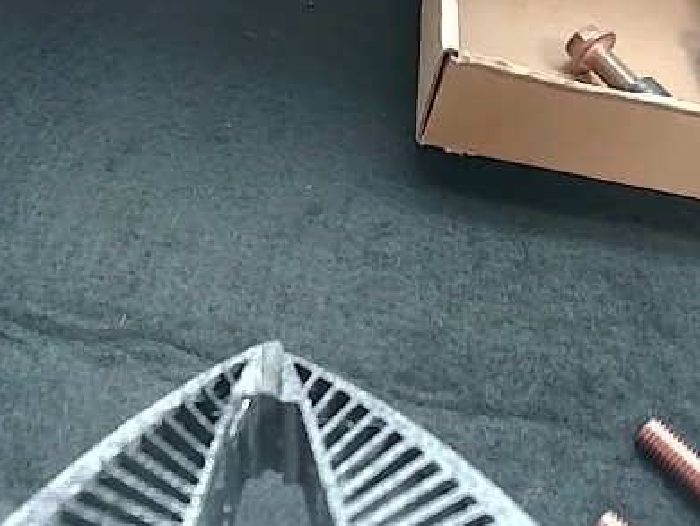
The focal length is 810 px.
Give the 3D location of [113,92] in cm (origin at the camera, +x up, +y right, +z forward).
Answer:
(5.5, -7.6, 25.9)

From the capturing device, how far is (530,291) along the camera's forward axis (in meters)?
0.248

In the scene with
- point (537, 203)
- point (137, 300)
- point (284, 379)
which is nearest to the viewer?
point (284, 379)

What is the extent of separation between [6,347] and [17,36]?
0.381ft

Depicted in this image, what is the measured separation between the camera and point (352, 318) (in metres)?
0.229

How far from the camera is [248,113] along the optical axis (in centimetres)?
26.6

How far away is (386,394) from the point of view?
0.712 ft

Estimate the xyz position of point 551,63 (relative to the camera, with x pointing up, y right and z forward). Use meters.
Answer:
(0.077, 0.078, 0.316)

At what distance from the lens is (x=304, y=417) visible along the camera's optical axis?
111 mm

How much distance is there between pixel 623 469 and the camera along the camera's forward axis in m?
0.220

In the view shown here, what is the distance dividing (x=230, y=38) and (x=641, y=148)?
0.475 ft

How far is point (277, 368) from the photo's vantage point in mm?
122

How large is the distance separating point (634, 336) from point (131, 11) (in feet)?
0.653

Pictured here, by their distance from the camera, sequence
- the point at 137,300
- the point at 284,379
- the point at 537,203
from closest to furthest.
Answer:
the point at 284,379 < the point at 137,300 < the point at 537,203

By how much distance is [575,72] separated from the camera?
0.310 metres

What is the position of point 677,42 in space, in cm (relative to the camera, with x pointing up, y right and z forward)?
(9.3, 13.7, 34.2)

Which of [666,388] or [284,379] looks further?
[666,388]

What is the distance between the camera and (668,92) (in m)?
0.318

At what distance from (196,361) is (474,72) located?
0.117 meters

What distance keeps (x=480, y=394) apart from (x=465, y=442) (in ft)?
0.051

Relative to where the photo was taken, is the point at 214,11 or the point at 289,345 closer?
the point at 289,345

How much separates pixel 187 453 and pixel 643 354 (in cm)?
17.5

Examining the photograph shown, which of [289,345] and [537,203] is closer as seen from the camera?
[289,345]
